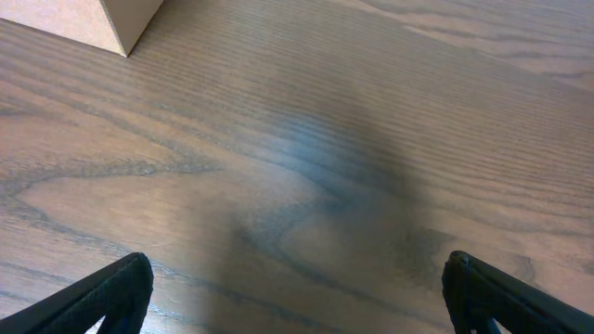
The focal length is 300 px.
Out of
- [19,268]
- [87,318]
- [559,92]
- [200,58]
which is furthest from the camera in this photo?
[559,92]

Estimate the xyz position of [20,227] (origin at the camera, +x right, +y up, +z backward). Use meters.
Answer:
(-0.140, -0.032, -0.152)

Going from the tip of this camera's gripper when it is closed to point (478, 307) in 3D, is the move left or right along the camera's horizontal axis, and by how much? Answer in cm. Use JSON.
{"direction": "right", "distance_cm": 4.6}

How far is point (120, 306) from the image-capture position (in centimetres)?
8.6

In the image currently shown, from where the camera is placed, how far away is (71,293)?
7.0 cm

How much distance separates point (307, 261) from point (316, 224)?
0.072ft

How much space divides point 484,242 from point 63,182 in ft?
0.849

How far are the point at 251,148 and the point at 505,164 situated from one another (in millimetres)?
191

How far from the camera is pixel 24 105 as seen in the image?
0.581ft

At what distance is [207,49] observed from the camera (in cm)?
21.8

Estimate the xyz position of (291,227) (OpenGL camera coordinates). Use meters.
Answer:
(-0.001, -0.037, -0.178)

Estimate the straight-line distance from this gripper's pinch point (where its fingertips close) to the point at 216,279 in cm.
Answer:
8.1

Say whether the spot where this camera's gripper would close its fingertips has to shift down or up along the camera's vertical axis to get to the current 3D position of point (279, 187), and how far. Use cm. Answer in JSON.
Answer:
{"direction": "up", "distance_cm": 2.1}

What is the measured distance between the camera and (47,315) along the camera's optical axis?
6.3cm

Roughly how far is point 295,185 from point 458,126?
0.462 ft

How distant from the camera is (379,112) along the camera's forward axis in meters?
0.223

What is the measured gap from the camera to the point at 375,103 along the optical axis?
226mm

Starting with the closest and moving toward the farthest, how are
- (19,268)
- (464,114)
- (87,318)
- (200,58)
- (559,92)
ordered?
(87,318), (19,268), (200,58), (464,114), (559,92)

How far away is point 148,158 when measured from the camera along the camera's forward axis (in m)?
0.179

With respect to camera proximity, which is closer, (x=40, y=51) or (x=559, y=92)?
(x=40, y=51)

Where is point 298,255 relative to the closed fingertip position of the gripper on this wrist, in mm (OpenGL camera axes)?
(3, -17, -78)

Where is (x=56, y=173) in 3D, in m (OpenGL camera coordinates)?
(-0.132, -0.004, -0.166)

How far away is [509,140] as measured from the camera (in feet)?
0.776

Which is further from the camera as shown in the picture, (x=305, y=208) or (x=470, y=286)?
(x=305, y=208)

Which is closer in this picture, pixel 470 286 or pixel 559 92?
pixel 470 286

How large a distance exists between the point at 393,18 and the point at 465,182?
0.521ft

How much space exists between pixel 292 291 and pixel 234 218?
5.2cm
